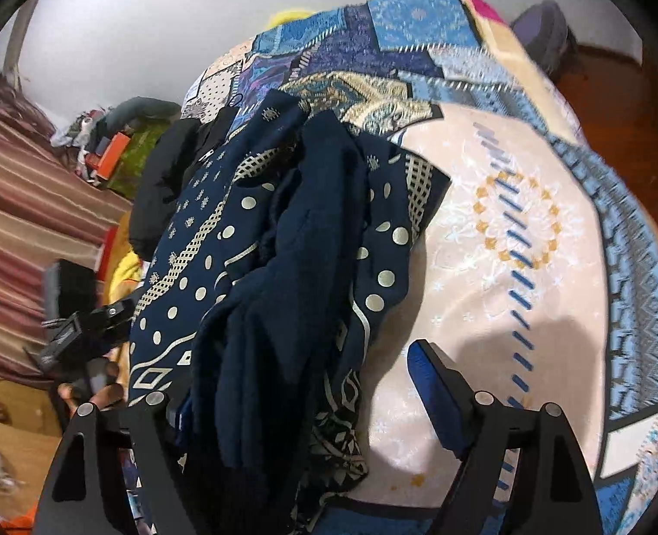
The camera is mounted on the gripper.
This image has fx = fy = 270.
ok so the spot at (327, 183) and the spot at (227, 130), which one is further away from the camera in this shot -> spot at (227, 130)
Quick one: depth of the spot at (428, 380)? Give it in centimetres. No need to be exact. Digits only. -> 9
Quick one: the spot at (300, 164) or the spot at (287, 323), which is farther out from the camera? -> spot at (300, 164)
Is the spot at (509, 303) nearer than 7 cm to the camera or not? Answer yes or no. -> no
